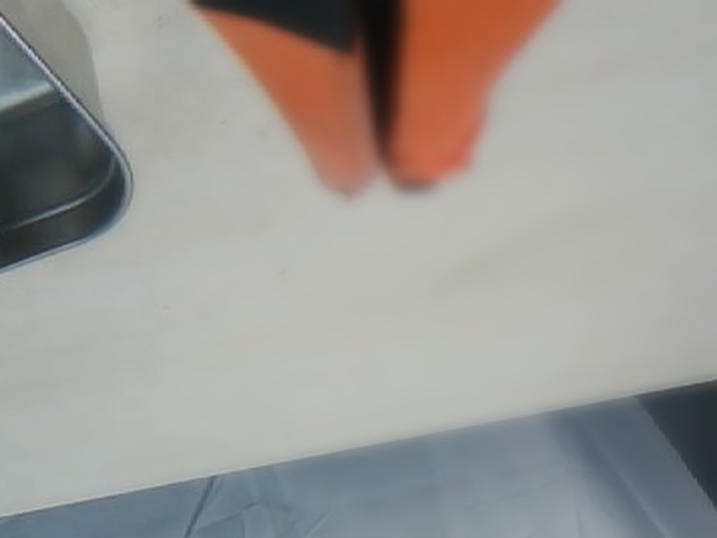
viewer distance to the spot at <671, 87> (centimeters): 42.0
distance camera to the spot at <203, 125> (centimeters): 39.9
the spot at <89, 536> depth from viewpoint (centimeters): 76.3
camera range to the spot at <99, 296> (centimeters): 48.4
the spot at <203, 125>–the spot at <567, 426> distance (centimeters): 48.5
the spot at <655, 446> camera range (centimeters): 79.2
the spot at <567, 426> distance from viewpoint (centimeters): 78.6
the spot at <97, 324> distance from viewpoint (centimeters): 50.3
